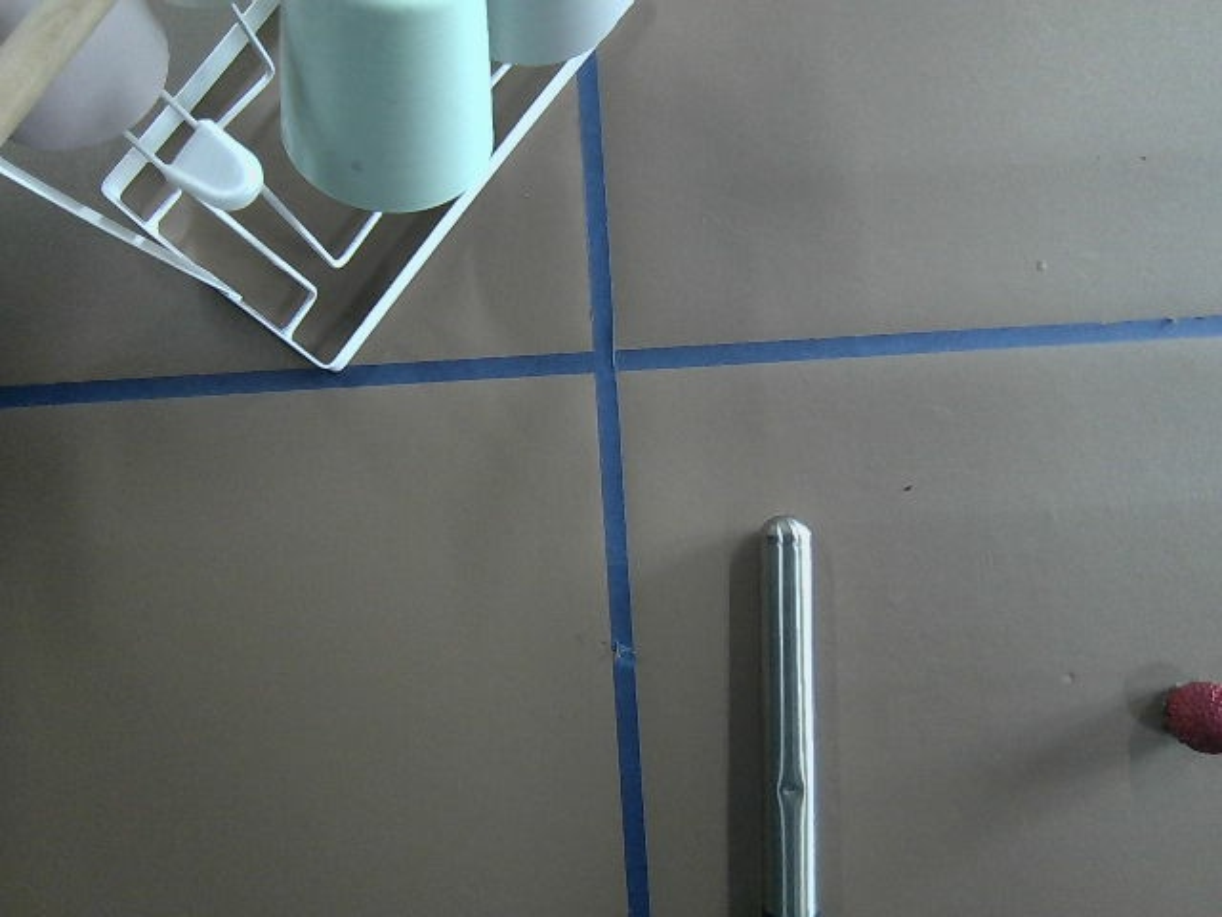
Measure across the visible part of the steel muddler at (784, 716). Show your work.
Actual span: about 2.1 cm
Edges: (767, 716), (815, 716)
Span in the image = 815 - 767 = 48 px
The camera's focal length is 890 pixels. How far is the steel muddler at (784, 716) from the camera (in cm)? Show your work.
Depth = focal length * actual span / span in the image = 890 * 2.1 / 48 = 38.9 cm
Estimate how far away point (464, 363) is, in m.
0.406
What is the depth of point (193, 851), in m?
0.398
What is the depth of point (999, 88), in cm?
41.4
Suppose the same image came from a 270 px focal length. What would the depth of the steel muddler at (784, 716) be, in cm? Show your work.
Depth = focal length * actual span / span in the image = 270 * 2.1 / 48 = 11.8 cm
